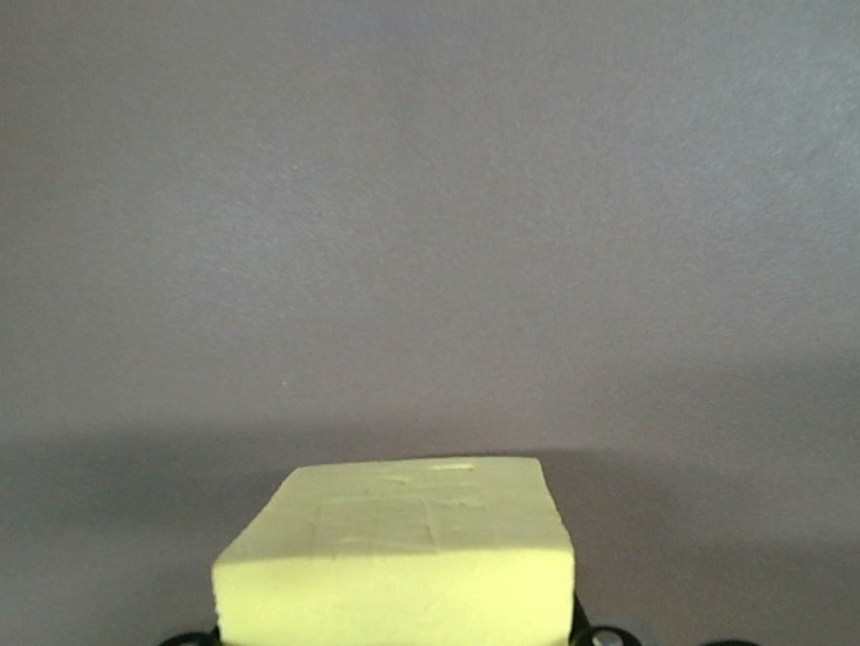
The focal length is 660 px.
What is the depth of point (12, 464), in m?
0.22
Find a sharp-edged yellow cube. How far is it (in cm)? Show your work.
Position in the image: (395, 596)
Edges: (216, 597), (572, 597)
Size in pixels = 572 - 216 = 356 px
Real size ≈ 6.0 cm
Depth = focal length * real size / size in pixels = 660 * 6.0 / 356 = 11.1 cm
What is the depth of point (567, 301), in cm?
19.4
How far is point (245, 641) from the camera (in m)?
0.12
